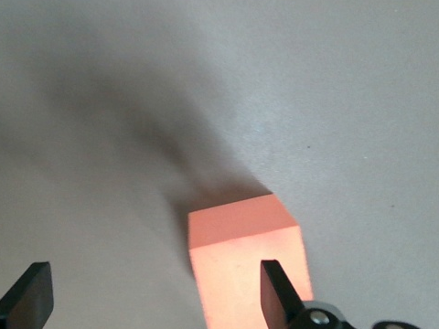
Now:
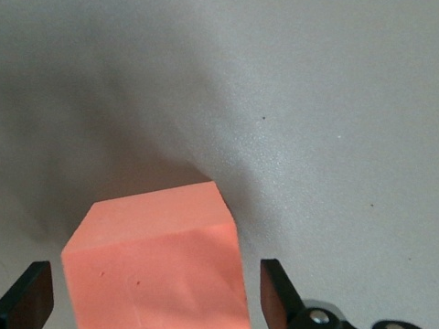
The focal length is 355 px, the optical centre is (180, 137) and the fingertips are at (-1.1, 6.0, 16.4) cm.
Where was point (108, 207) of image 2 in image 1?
[203, 216]
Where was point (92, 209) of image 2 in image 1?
[191, 218]
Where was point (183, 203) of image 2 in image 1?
[257, 212]
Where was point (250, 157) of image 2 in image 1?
[299, 175]
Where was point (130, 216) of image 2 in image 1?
[221, 222]
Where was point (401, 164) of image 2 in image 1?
[414, 175]
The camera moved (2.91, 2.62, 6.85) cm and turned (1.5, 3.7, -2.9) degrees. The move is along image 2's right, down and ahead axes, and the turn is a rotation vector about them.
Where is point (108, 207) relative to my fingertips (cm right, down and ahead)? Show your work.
Same point in image 1: (203, 216)
Lens distortion: small
Without the rotation = (203, 216) rotated by (-1.5, -3.7, 2.9) degrees = (176, 226)
Shift in x = 176 - 108 = 68 px
Pixels from centre = 176 - 180 = -4 px
Depth = (focal length * move right - pixels from centre * move ahead) / shift = (355 * 2.91 - (-4) * 6.85) / 68 = (1033.05 - (-27.4)) / 68 = 1060.45 / 68 = 15.6 cm
Right of the camera = (x - centre x) * depth / focal length = (108 - 180) * 15.6 / 355 = -3.2 cm
Down from the camera = (y - centre y) * depth / focal length = (207 - 137) * 15.6 / 355 = 3.1 cm
From the fingertips = (right, down, depth) - fingertips = (-3.2, 3.1, 15.6) - (-1.1, 6.0, 16.4) = (-2.1, -2.9, -0.8) cm
Between the fingers? no
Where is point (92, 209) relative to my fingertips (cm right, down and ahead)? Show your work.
Same point in image 1: (191, 218)
Lens distortion: small
Without the rotation = (191, 218) rotated by (-1.5, -3.7, 2.9) degrees = (164, 228)
Shift in x = 164 - 92 = 72 px
Pixels from centre = 164 - 180 = -16 px
Depth = (focal length * move right - pixels from centre * move ahead) / shift = (355 * 2.91 - (-16) * 6.85) / 72 = (1033.05 - (-109.6)) / 72 = 1142.65 / 72 = 15.9 cm
Right of the camera = (x - centre x) * depth / focal length = (92 - 180) * 15.9 / 355 = -3.9 cm
Down from the camera = (y - centre y) * depth / focal length = (209 - 137) * 15.9 / 355 = 3.2 cm
From the fingertips = (right, down, depth) - fingertips = (-3.9, 3.2, 15.9) - (-1.1, 6.0, 16.4) = (-2.8, -2.8, -0.5) cm
Between the fingers? no
